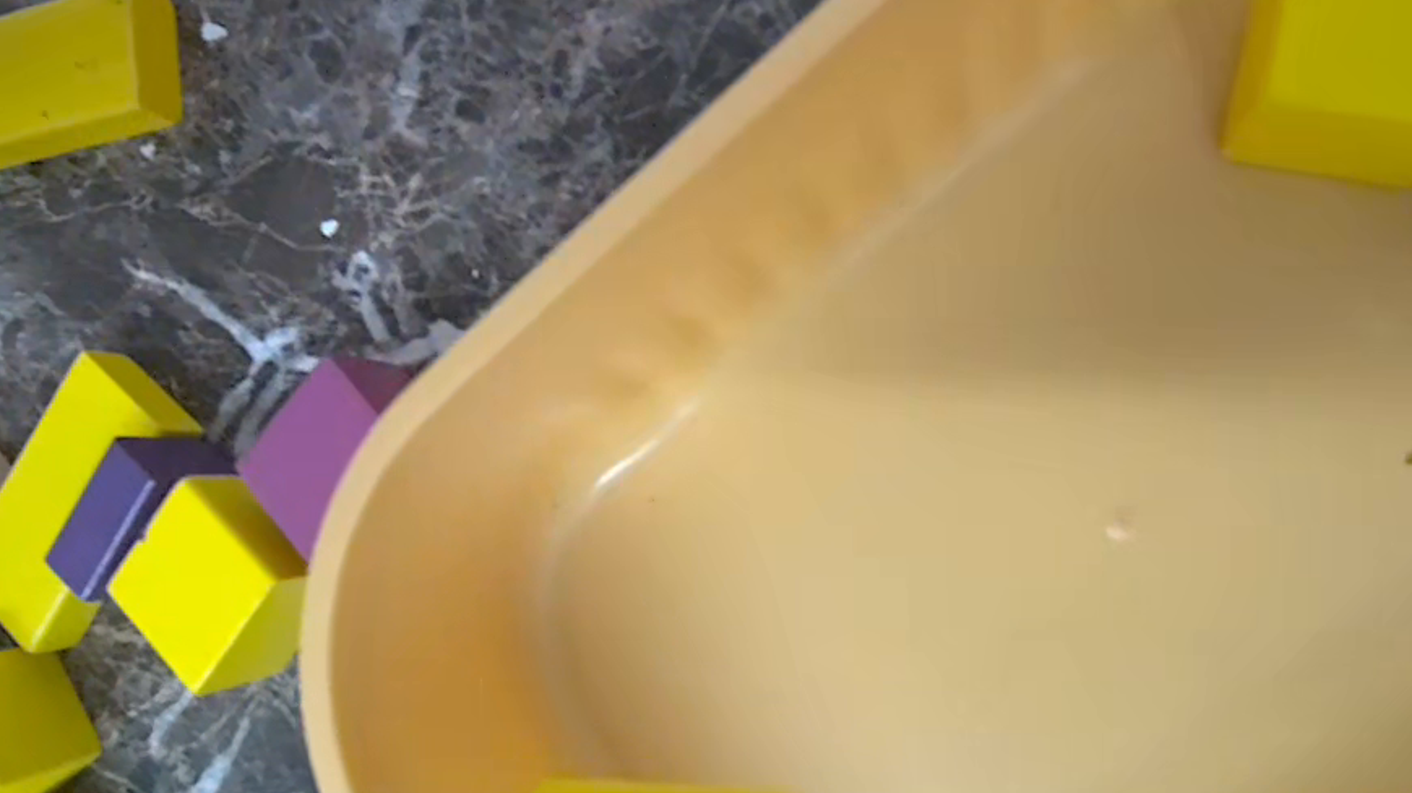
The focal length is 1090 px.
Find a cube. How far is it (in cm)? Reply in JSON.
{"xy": [208, 587], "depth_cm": 22.1}
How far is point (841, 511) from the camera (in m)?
0.209
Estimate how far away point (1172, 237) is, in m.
0.195
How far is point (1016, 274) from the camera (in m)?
0.202
